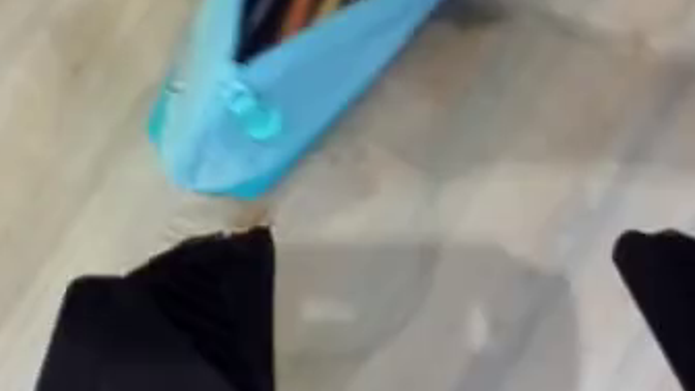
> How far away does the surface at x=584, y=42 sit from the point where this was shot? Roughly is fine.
45cm
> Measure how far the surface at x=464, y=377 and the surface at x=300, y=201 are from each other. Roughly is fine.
13cm
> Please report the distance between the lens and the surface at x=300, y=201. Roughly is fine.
43cm
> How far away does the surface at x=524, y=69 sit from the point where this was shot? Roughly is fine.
44cm
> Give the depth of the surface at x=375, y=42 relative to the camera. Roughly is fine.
40cm
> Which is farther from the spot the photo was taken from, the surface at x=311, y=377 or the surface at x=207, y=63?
The surface at x=311, y=377
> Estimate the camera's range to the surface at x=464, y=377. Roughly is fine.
42cm
